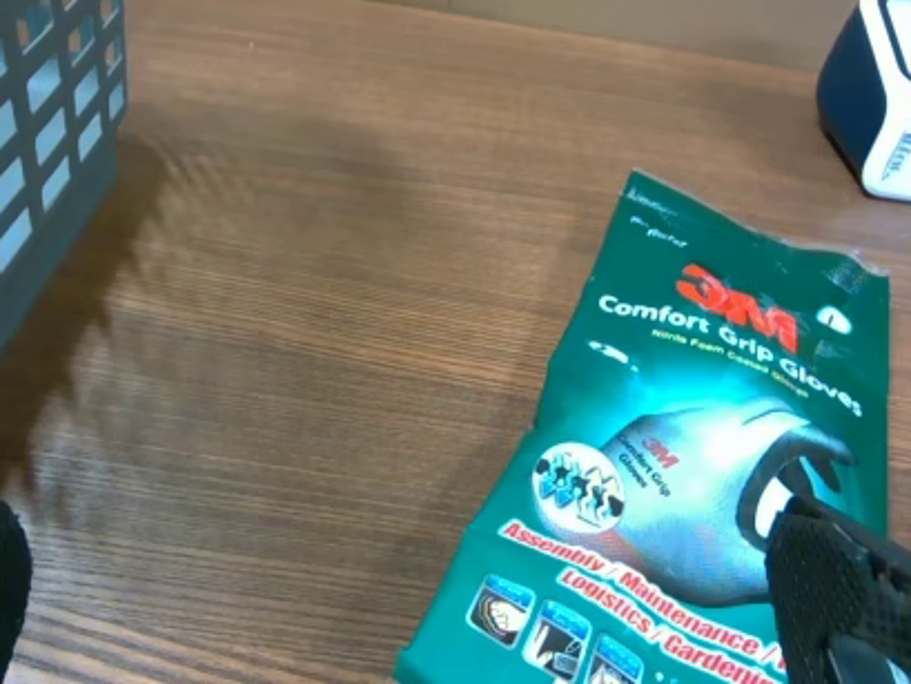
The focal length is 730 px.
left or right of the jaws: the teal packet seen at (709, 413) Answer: Looks like right.
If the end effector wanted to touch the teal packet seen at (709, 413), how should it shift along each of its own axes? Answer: It's 11.6 centimetres right, 9.1 centimetres down and 15.3 centimetres forward in the gripper's frame.
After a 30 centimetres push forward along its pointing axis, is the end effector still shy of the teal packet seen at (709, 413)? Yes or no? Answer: No.
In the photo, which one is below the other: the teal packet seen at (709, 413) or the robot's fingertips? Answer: In the photo, the robot's fingertips are below the teal packet seen at (709, 413).
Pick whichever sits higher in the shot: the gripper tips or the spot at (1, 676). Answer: The gripper tips are higher in the shot.
